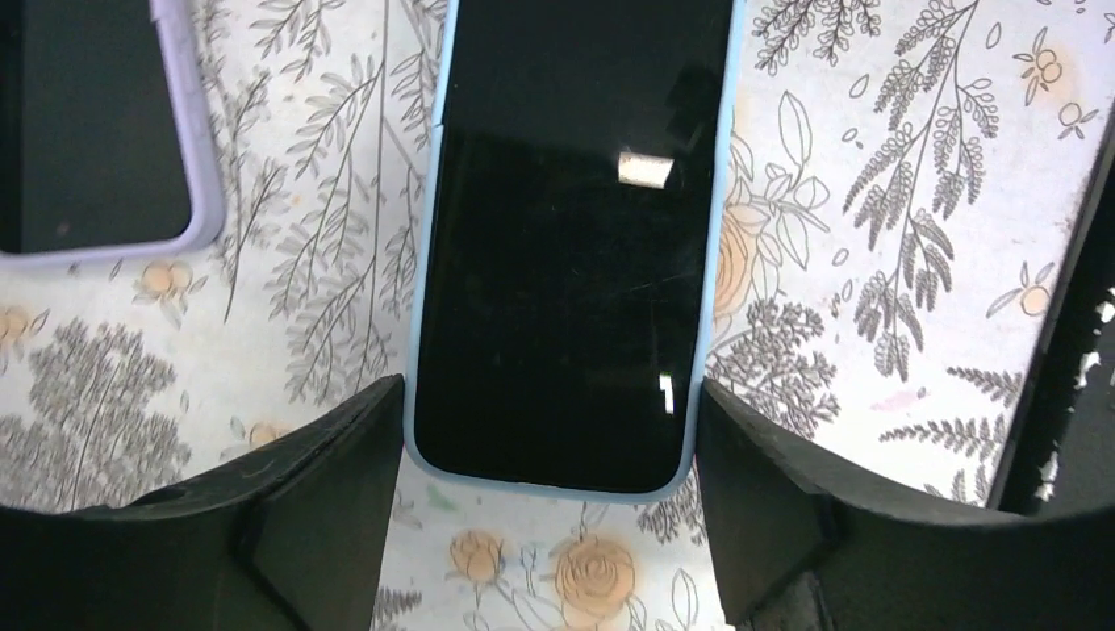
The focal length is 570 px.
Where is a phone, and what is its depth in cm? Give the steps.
Location: (563, 322)
Edge pixels: (423, 223), (716, 255)
Size in the image = sqrt((716 - 423)^2 + (255 - 223)^2) = 295 px
Actual size ≈ 7.0 cm
Distance = focal length * actual size / size in the image = 570 * 7.0 / 295 = 13.5 cm
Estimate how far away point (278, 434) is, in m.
0.185
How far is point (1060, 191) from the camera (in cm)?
15.8
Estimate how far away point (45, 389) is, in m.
0.187
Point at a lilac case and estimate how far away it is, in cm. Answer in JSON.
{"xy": [179, 75], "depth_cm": 15.6}
